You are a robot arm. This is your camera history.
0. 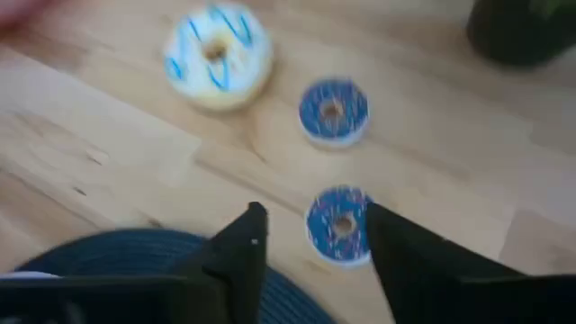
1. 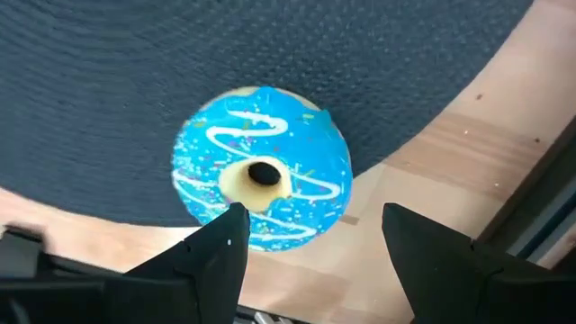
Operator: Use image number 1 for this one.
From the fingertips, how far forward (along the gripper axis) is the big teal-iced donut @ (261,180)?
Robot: That'd be 3.1 cm.
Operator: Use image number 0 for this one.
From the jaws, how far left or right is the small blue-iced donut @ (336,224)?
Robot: Best guess: 2.0 cm right.
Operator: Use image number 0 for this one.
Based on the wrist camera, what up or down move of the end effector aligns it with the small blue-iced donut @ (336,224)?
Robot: 4.7 cm down.
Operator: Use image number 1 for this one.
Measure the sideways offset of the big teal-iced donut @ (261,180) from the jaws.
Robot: Around 2.4 cm left.
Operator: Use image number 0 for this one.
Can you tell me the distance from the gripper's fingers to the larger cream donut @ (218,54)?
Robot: Roughly 15.0 cm.
